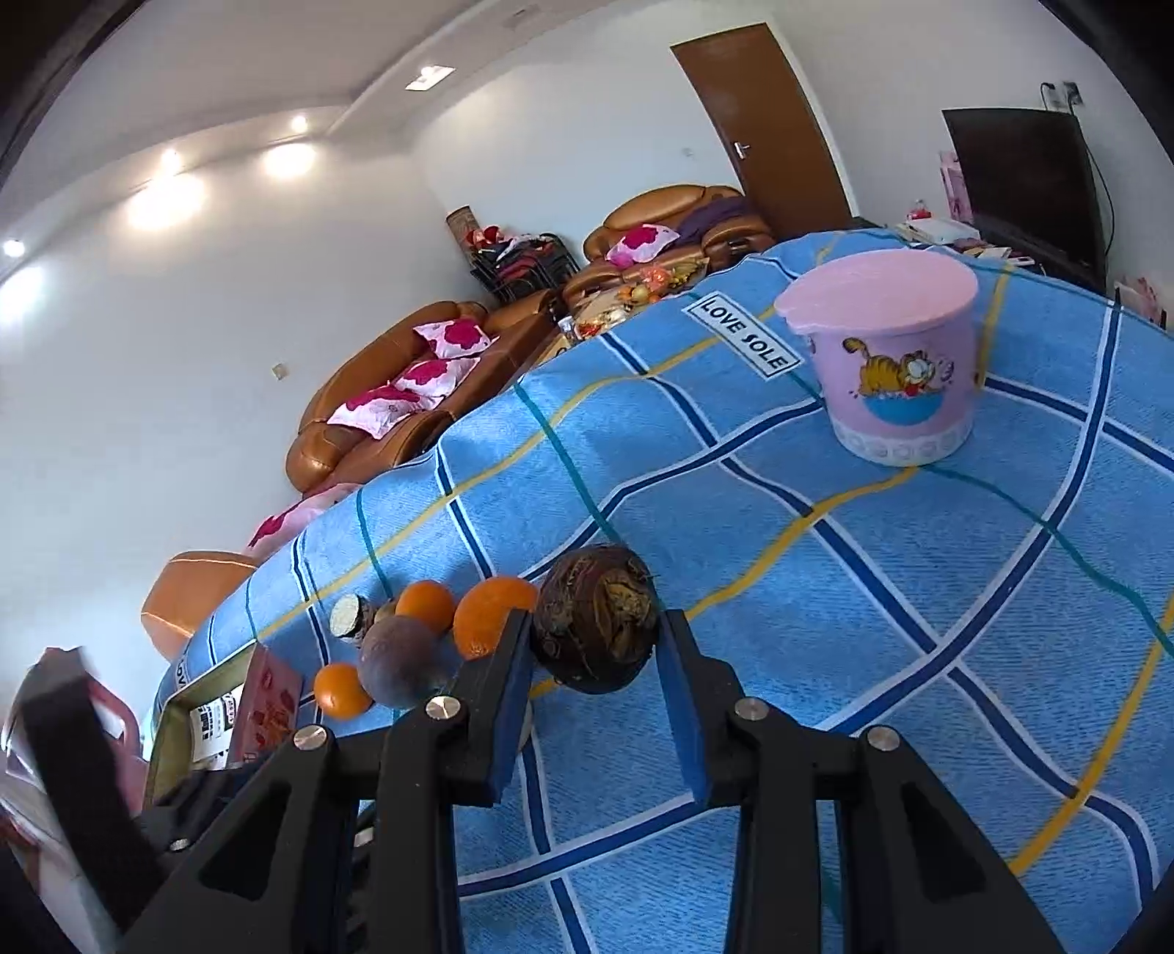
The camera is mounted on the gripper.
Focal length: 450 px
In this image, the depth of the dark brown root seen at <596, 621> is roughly 10.5 cm.
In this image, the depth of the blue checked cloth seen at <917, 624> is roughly 12.9 cm.
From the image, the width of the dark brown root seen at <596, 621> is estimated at 3.2 cm.
